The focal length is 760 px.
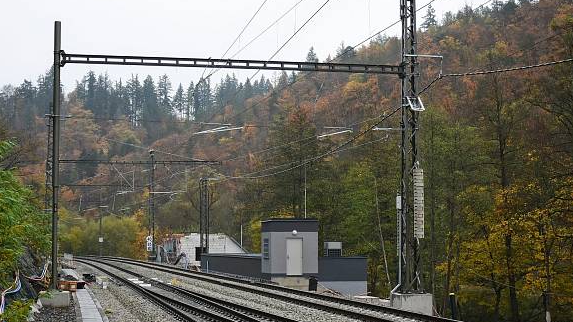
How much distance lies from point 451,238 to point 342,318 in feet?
82.5

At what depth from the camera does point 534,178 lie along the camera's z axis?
121 feet

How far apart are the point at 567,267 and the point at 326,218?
89.4ft

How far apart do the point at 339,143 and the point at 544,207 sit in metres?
39.6

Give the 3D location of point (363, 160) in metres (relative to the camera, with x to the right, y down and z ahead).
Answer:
(6.37, -0.08, 62.81)

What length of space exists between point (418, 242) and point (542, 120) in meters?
15.1

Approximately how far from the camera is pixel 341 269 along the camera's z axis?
43.5 m

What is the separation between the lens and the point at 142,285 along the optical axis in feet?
127

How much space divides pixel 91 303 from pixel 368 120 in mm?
34826

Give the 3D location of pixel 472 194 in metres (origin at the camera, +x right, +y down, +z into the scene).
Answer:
(10.39, 1.89, 42.10)

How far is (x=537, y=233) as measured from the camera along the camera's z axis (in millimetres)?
38196

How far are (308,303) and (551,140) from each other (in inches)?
566

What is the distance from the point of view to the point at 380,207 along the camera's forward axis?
56.4 m

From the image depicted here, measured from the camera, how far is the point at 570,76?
31734 mm

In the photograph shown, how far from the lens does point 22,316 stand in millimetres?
12921

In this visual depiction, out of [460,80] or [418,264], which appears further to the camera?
[460,80]

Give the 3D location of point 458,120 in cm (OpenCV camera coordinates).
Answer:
(1124, -266, 4926)

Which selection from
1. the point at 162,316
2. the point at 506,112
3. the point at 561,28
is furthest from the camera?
the point at 506,112

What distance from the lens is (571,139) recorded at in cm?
3196

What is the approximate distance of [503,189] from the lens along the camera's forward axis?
4112cm

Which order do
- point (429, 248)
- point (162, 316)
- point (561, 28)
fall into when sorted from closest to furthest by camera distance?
point (162, 316) → point (561, 28) → point (429, 248)

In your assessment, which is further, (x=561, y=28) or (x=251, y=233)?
(x=251, y=233)

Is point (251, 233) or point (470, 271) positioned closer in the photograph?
point (470, 271)
